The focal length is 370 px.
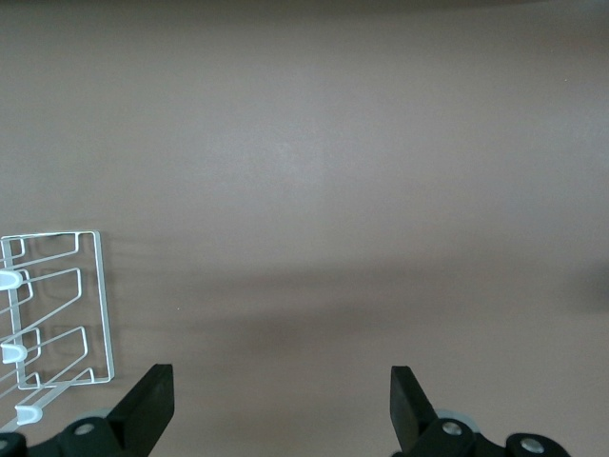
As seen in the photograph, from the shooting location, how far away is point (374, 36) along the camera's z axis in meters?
0.53

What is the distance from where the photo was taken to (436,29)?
52.9 centimetres

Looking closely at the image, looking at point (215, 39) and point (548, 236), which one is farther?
point (548, 236)

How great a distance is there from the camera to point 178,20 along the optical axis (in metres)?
0.51

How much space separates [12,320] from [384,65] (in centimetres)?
65.9

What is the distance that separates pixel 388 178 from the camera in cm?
54.6

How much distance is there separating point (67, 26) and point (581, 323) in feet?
2.90

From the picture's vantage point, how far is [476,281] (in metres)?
0.57

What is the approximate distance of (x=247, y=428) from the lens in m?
0.57

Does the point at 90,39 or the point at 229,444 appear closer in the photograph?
the point at 90,39

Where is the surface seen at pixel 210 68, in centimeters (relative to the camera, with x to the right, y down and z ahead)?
(-13.8, -23.4, 52.2)

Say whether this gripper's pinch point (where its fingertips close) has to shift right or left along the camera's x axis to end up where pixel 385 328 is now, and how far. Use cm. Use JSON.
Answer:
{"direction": "right", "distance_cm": 13.1}

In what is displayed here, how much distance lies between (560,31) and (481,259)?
1.153ft

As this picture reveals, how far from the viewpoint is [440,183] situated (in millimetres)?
550

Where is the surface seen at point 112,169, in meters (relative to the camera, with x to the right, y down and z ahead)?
(-0.282, -0.091, 0.530)

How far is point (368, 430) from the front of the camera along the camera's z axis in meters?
0.58

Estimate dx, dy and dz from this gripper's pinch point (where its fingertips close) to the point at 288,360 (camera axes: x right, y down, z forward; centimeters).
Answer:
(-1.8, 13.4, 40.1)

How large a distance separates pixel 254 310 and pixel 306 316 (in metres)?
0.08

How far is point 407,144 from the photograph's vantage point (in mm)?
542

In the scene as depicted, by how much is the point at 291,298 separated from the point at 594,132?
520mm

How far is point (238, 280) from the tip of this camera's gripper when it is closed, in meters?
0.40

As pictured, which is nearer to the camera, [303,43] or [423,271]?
[303,43]

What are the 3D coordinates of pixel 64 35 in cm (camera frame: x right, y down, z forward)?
(-34.0, -27.5, 51.1)

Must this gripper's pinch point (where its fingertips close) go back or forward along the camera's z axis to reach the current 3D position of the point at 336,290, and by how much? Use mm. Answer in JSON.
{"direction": "forward", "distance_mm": 394}

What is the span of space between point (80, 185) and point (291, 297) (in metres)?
0.35
